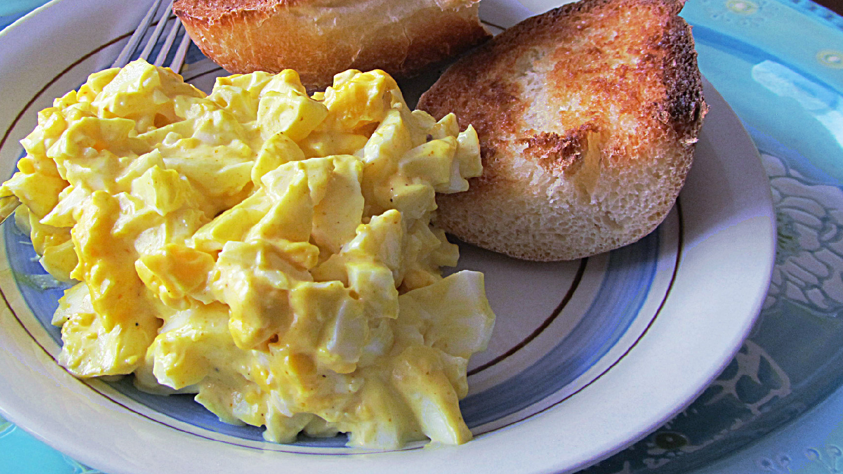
Question: Depth check: which is nearer the camera, the toasted bread slice located at column 338, row 2 or the egg salad located at column 262, row 248? Tell me briefly.
Answer: It's the egg salad.

Question: Of the fork tines located at column 155, row 37 and the spot at pixel column 531, row 225, which lies nearer to the camera? Tell me briefly.
Answer: Going with the spot at pixel column 531, row 225.

Question: Can you tell how far the spot at pixel column 42, row 374 is from the camera? Tell me briefly.
Answer: 23.1 centimetres from the camera.

Question: Report the depth value at the spot at pixel column 483, row 217. Tell me briefly.
Answer: Roughly 26.2 centimetres.

